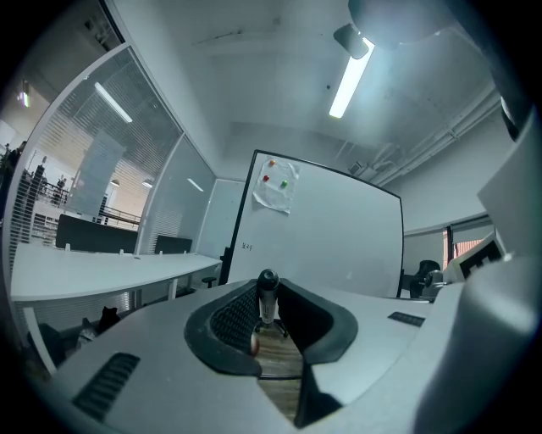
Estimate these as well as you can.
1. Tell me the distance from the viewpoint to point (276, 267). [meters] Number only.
0.57
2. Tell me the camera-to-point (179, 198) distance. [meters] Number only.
1.57
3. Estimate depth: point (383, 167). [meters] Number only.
1.92
